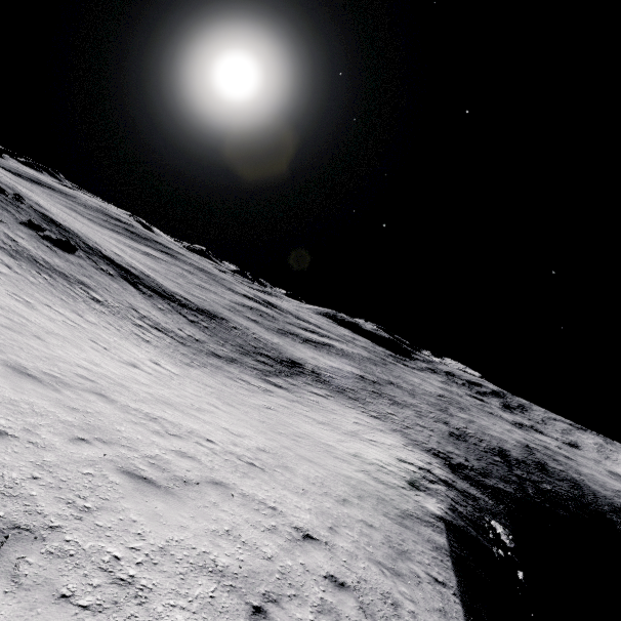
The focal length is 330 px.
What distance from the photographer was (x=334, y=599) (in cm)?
546

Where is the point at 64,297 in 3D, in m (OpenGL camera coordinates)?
(-14.83, 0.74, -20.04)

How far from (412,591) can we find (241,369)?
2442 cm

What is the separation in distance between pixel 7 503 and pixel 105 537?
112cm

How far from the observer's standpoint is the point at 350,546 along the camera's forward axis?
7.73 metres

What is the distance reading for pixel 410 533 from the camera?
11.2m

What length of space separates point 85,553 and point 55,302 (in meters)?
18.2

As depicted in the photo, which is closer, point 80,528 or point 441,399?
point 80,528

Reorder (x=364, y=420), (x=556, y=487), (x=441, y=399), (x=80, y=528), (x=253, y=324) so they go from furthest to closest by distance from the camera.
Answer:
(x=441, y=399), (x=253, y=324), (x=556, y=487), (x=364, y=420), (x=80, y=528)

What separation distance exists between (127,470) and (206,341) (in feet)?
94.5

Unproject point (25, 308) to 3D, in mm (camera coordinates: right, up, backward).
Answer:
(-11330, 41, -13254)

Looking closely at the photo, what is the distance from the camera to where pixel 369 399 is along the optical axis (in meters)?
43.1

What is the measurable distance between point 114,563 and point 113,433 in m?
3.63

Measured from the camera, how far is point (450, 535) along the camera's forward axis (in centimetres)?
1416

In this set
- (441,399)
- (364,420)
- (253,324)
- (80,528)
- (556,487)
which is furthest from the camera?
(441,399)

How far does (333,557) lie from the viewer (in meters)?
6.73

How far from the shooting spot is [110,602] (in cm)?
329

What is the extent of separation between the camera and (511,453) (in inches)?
1915

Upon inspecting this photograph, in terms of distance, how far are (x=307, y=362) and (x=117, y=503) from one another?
4446cm

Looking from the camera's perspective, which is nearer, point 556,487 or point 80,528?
point 80,528

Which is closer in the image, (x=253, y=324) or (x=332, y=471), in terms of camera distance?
(x=332, y=471)

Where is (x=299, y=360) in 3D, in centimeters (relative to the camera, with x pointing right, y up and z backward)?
(-152, -725, -4745)

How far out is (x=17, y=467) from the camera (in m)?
4.41
